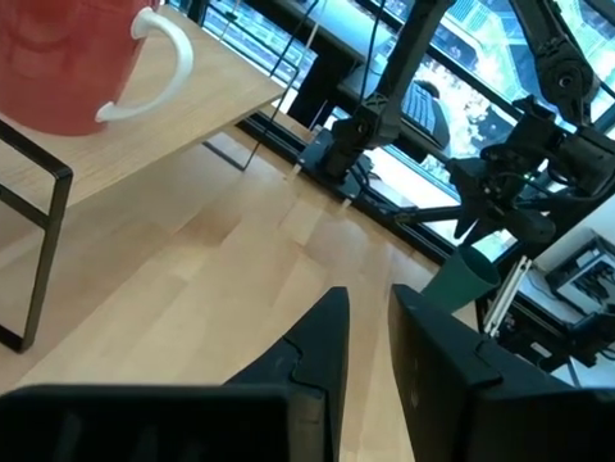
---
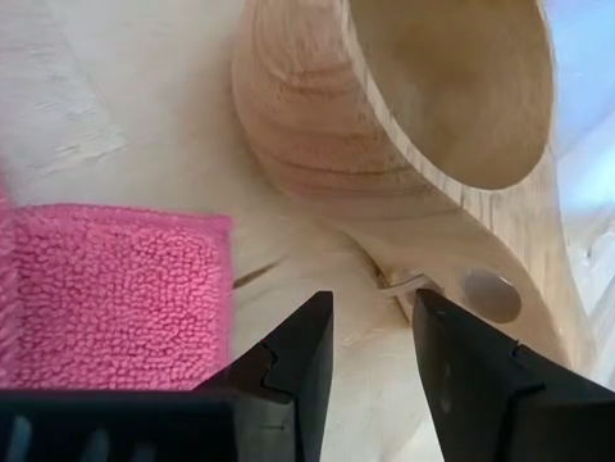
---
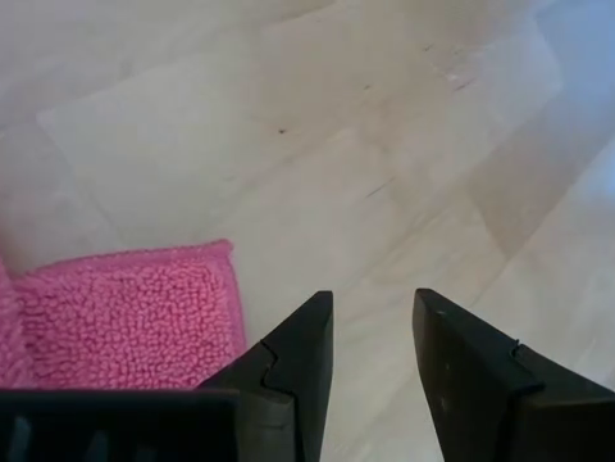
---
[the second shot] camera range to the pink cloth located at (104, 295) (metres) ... 0.108
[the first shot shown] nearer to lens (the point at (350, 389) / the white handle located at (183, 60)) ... white handle located at (183, 60)
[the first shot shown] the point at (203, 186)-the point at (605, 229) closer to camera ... point at (203, 186)
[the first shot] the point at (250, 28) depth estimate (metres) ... 1.059
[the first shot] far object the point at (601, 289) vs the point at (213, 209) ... point at (601, 289)
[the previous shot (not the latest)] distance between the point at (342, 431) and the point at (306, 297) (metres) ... 0.048
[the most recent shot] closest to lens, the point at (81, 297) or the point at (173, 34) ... point at (81, 297)
